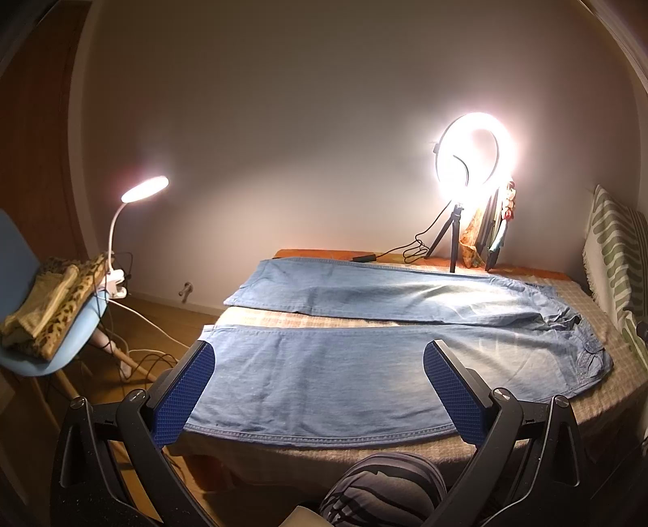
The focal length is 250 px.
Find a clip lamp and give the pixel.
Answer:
[144, 189]

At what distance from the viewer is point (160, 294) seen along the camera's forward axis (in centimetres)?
106.4

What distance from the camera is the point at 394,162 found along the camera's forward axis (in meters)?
0.645

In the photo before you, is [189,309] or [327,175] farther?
[189,309]

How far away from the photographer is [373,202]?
0.710m

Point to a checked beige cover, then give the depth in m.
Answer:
(284, 320), 0.468 m

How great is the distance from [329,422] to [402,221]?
0.602 m

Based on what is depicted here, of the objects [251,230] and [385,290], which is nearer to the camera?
[385,290]

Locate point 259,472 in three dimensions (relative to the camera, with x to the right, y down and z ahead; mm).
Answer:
(-84, 269, 251)

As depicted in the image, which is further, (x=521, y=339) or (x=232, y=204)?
(x=232, y=204)

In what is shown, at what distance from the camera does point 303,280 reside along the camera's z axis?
58.3 cm

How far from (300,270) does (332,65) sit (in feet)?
2.039

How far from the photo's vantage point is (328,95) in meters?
0.601

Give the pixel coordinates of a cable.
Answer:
(409, 253)

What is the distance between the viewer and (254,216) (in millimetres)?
800

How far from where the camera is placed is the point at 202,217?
835 mm

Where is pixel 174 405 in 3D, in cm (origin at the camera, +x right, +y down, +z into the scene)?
(-5.2, 4.7, 6.9)

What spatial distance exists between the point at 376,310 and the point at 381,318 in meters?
0.024

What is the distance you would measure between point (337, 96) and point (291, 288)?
56.1cm

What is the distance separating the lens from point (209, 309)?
1.006 m
